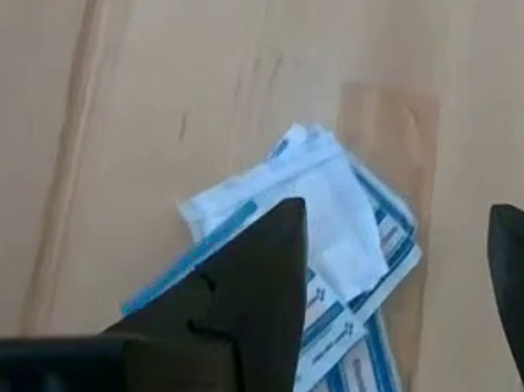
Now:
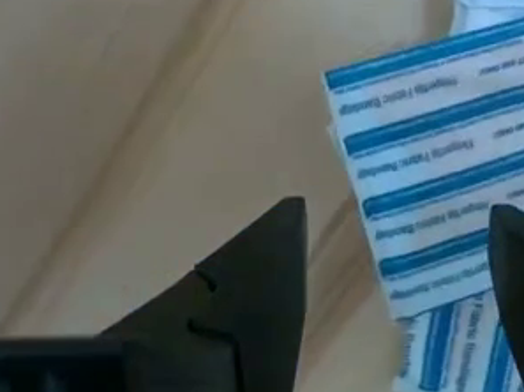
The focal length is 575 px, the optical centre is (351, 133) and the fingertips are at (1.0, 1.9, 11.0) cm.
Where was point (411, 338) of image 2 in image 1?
out of view
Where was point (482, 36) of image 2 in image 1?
[215, 234]
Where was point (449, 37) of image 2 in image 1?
[194, 246]
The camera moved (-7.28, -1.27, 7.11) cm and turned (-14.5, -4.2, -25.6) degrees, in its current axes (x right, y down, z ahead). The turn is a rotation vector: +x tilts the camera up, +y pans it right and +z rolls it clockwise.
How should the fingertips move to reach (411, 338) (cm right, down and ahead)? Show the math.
In image 1: out of view, so can't triangulate
Estimated depth ~ 17.6 cm
Right of the camera = (x - centre x) * depth / focal length = (411 - 351) * 17.6 / 575 = 1.8 cm
Down from the camera = (y - centre y) * depth / focal length = (338 - 133) * 17.6 / 575 = 6.3 cm
From the fingertips = (right, down, depth) - fingertips = (1.8, 6.3, 17.6) - (1.0, 1.9, 11.0) = (0.8, 4.4, 6.6) cm
Between the fingers? no
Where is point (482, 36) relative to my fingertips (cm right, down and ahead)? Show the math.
In image 1: (215, 234)
Lens distortion: small
With the camera's turn undone = (215, 234) rotated by (14.5, 4.2, 25.6) degrees = (260, 33)
Parallax in x = 260 - 482 = -222 px
Pixels from centre = 260 - 351 = -91 px
Depth = (focal length * move right - pixels from centre * move ahead) / parallax = (575 * (-7.28) - (-91) * 7.11) / (-222) = (-4186 - (-647.01)) / (-222) = -3538.99 / (-222) = 15.9 cm
Right of the camera = (x - centre x) * depth / focal length = (482 - 351) * 15.9 / 575 = 3.6 cm
Down from the camera = (y - centre y) * depth / focal length = (36 - 133) * 15.9 / 575 = -2.7 cm
From the fingertips = (right, down, depth) - fingertips = (3.6, -2.7, 15.9) - (1.0, 1.9, 11.0) = (2.6, -4.6, 4.9) cm
Between the fingers? no
